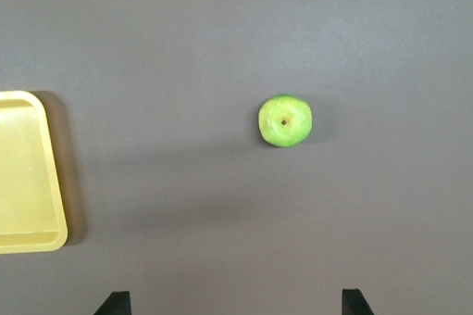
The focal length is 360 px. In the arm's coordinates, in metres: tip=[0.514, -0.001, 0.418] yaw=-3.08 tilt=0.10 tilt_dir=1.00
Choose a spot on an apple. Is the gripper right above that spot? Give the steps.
Apple: at (283, 116)
Where the gripper would land: (266, 152)
Error right in the image ≈ 0.026 m
Error up in the image ≈ 0.062 m
Image right, in the arm's axes = (cos(yaw), sin(yaw)) = (cos(-3.08), sin(-3.08)) = (-0.998, -0.062)
Image up, in the arm's axes = (-sin(yaw), cos(yaw)) = (0.062, -0.998)
Move = error right × image right + error up × image up = 0.026 × (-0.998, -0.062) + 0.062 × (0.062, -0.998) = (-0.022, -0.063) m
Target = tip + move = (0.514, -0.001) + (-0.022, -0.063) = (0.492, -0.064) m
Distance to move = √((-0.022)² + (-0.063)²) = 0.067 m
Lined up (within 0.02 m)? 0.067 ≥ 0.02, so no
